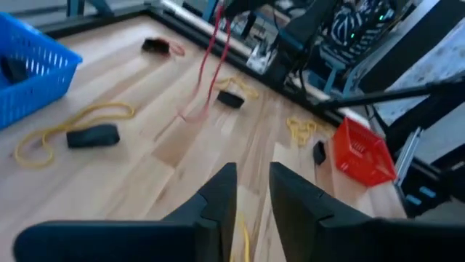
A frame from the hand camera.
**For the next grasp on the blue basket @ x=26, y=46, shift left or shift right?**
Left, no doubt.

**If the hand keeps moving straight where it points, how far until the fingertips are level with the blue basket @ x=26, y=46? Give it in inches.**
Around 8.3 in to go.

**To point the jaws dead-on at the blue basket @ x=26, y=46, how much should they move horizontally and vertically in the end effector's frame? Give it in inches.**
Shift 10.6 in left and 2.3 in up.

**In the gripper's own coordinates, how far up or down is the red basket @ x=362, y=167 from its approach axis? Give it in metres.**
The gripper should go 0.165 m down.

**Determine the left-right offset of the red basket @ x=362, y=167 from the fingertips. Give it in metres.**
From here, 0.242 m right.

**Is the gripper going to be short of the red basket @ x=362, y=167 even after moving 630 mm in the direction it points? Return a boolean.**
false

